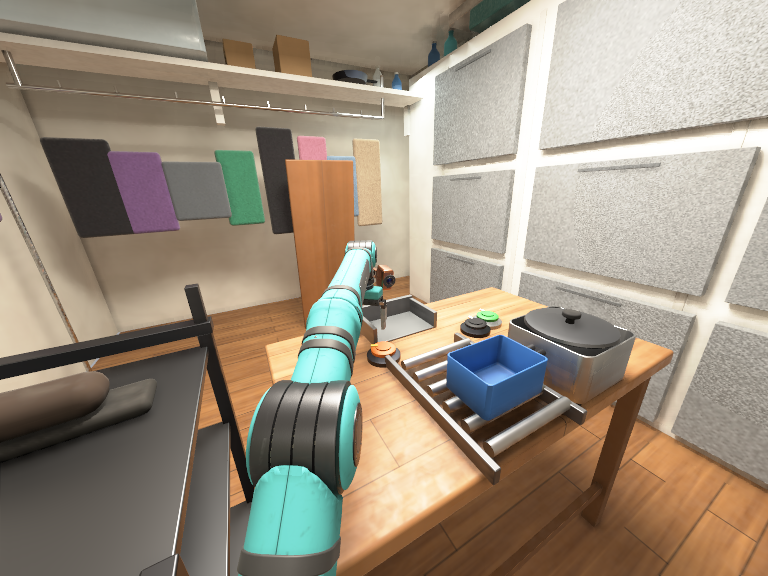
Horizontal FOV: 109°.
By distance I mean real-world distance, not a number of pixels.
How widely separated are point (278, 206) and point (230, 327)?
54.81 inches

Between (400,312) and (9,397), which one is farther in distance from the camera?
(400,312)

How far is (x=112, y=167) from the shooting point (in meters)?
1.85

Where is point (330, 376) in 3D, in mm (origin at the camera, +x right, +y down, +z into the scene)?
(-68, 112, 348)

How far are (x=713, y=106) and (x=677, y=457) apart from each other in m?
1.59

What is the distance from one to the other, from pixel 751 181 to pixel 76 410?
6.983ft

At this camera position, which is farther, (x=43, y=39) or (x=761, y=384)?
(x=43, y=39)

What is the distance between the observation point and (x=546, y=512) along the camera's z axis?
1.15 meters

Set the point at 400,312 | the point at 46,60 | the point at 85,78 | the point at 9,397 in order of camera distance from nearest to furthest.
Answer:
the point at 9,397 → the point at 400,312 → the point at 46,60 → the point at 85,78

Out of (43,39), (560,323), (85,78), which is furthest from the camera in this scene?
(85,78)

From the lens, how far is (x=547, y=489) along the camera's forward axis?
1.24m

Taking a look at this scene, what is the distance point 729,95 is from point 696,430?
1474mm

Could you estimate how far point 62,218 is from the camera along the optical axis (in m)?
2.32

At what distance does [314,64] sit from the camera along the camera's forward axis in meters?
2.98

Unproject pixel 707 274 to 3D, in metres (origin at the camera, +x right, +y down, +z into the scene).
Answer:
(1.420, -0.059, 1.207)

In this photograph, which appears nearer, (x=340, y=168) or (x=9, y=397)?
(x=9, y=397)

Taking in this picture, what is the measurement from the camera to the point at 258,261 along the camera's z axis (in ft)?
10.75

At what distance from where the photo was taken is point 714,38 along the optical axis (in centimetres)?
107.5

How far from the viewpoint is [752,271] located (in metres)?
1.10

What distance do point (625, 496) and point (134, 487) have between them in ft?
5.70

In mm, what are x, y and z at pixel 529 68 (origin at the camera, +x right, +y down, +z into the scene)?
(929, -1402, 1756)

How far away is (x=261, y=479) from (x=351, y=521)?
0.25 meters

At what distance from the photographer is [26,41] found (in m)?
1.52
